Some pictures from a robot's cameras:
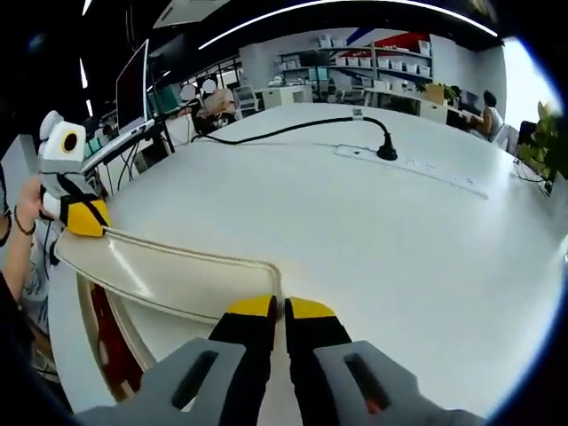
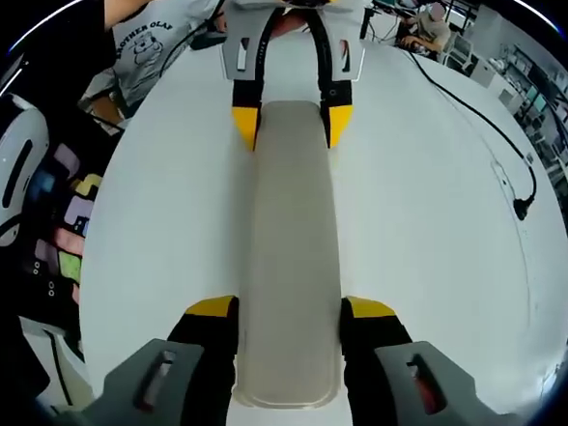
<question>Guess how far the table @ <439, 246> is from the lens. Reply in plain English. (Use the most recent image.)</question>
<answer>The camera sees the table @ <439, 246> at a depth of 14.5 centimetres.</answer>
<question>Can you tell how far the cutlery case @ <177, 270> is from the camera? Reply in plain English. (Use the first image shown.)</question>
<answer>The camera sees the cutlery case @ <177, 270> at a depth of 13.1 centimetres.</answer>
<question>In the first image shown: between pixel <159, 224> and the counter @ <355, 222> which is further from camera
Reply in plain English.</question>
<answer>Depth comparison of pixel <159, 224> and the counter @ <355, 222>: the farther is pixel <159, 224>.</answer>
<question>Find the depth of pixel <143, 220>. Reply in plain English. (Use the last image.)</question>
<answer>Seen from the camera, pixel <143, 220> lies at a depth of 15.8 centimetres.</answer>
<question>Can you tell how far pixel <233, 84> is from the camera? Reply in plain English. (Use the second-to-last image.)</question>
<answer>Relative to the camera, pixel <233, 84> sits at a depth of 442.5 centimetres.</answer>
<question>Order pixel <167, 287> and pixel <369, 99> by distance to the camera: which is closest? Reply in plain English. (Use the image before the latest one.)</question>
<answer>Of the two, pixel <167, 287> and pixel <369, 99>, the one nearest the camera is pixel <167, 287>.</answer>
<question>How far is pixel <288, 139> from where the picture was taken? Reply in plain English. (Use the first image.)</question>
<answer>From where the picture was taken, pixel <288, 139> is about 38.3 centimetres away.</answer>
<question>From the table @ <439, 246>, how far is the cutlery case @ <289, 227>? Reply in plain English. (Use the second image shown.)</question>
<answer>Measured point to point, the table @ <439, 246> and the cutlery case @ <289, 227> are 14.2 centimetres apart.</answer>
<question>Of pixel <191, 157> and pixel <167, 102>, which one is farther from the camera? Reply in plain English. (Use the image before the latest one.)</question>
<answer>Of pixel <167, 102> and pixel <191, 157>, the one with the larger depth is pixel <167, 102>.</answer>
